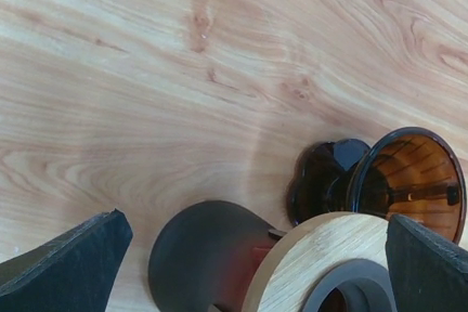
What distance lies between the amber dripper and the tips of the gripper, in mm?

Around 231mm.

